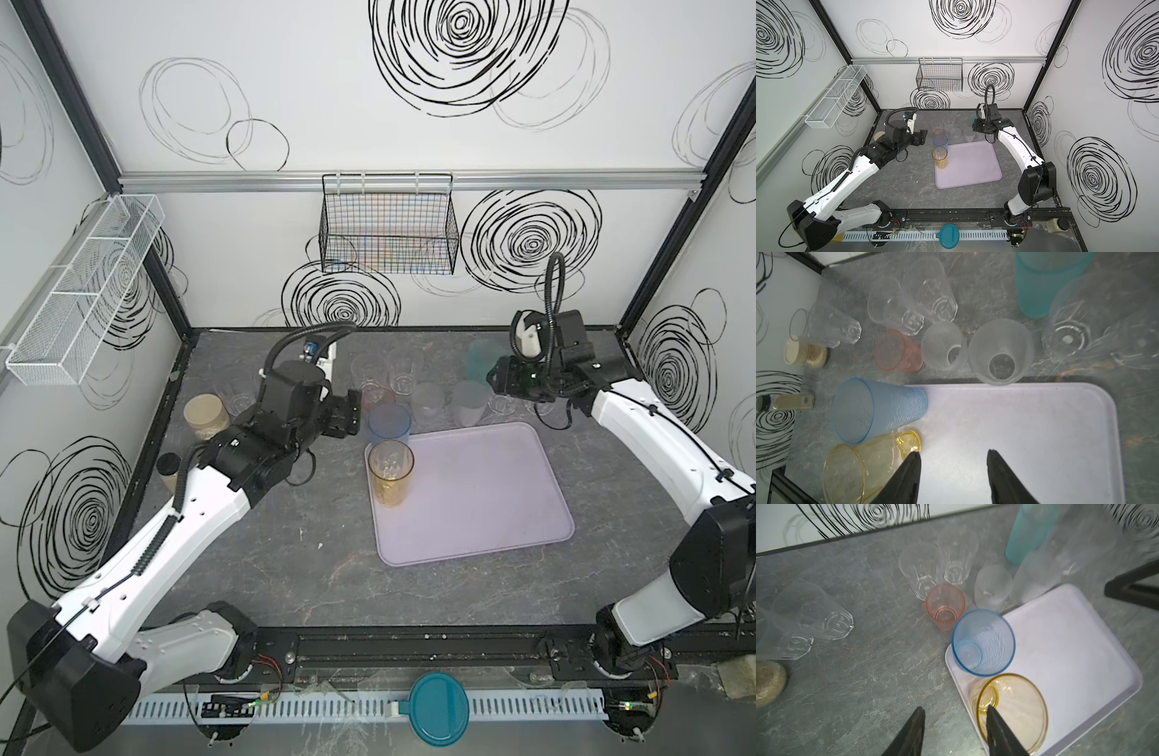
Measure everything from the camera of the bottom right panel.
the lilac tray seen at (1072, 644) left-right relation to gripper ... right
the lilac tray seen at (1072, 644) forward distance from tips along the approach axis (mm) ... 224
